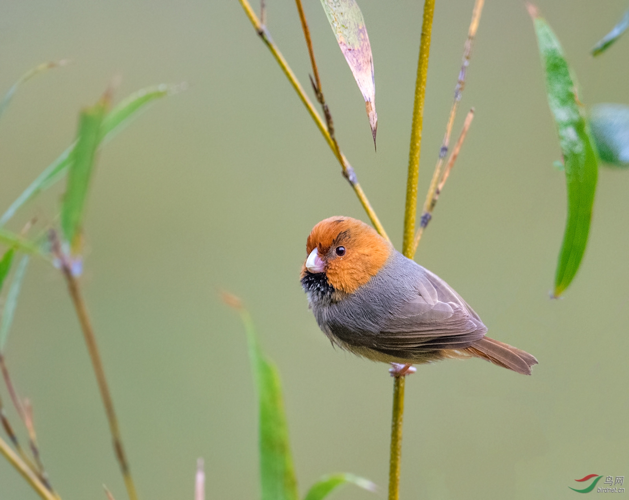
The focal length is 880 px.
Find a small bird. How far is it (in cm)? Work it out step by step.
Position in the image: (392, 303)
Edges: (307, 254), (530, 373)
Span in the image = √((530 − 307)² + (373 − 254)²) = 253 px
Real span ≈ 10.1 cm
Distance from the camera = focal length × real span / span in the image = 880 × 10.1 / 253 = 35.1 cm
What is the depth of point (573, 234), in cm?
26.7
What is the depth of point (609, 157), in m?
0.255
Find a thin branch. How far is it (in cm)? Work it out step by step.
Position in the image: (443, 181)
Edges: (412, 252), (473, 109)
Span in the image = √((473 − 412)² + (252 − 109)²) = 155 px
Real span ≈ 5.4 cm
Distance from the camera = focal length × real span / span in the image = 880 × 5.4 / 155 = 30.7 cm
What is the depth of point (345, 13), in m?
0.263
